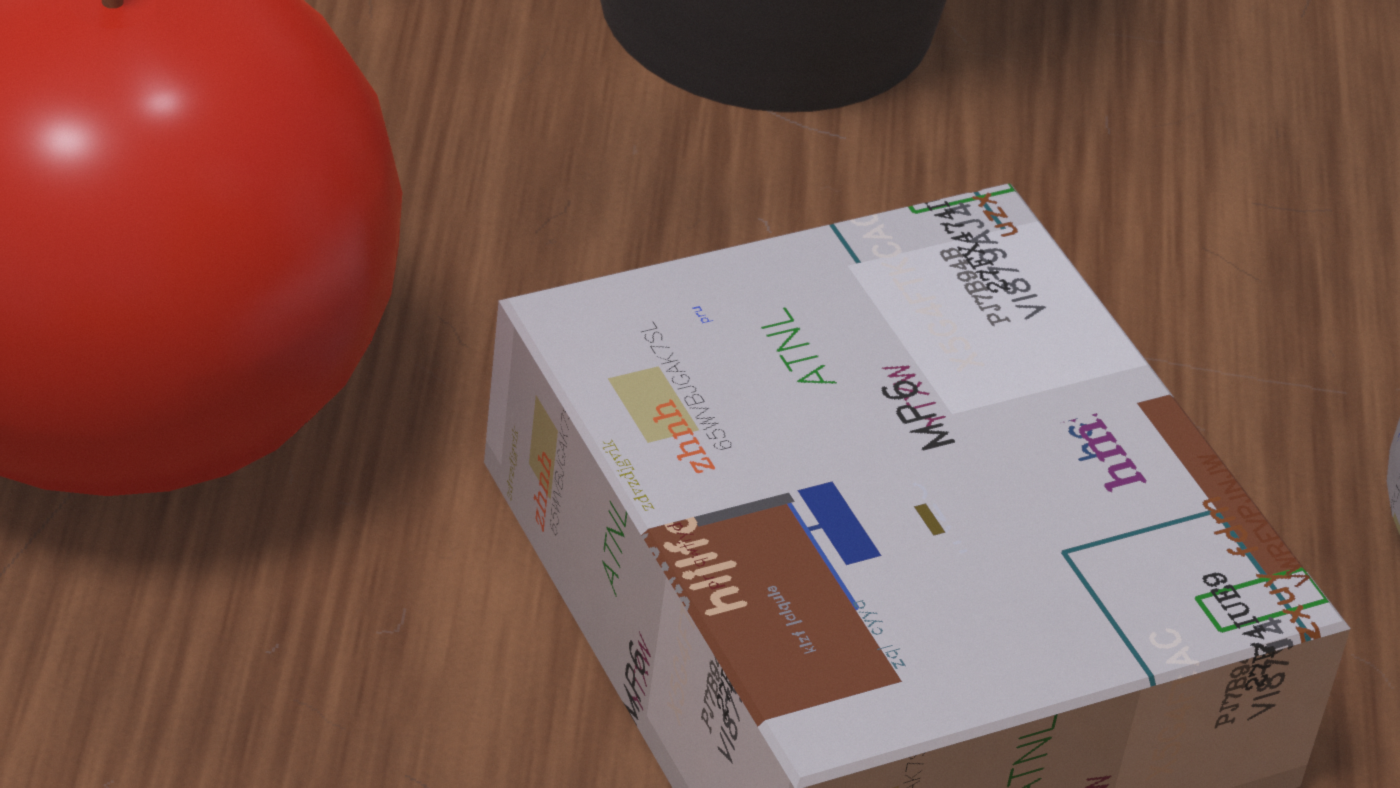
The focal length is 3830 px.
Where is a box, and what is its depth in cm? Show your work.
Pixel: (901, 520)
Edges: (497, 485), (1240, 485)
Size in the image = 1240 - 497 = 743 px
Physical size ≈ 9.2 cm
Distance = focal length × physical size / size in the image = 3830 × 9.2 / 743 = 47.4 cm
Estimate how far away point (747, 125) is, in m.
0.535
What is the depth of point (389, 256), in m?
0.454
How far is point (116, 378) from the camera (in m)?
0.432
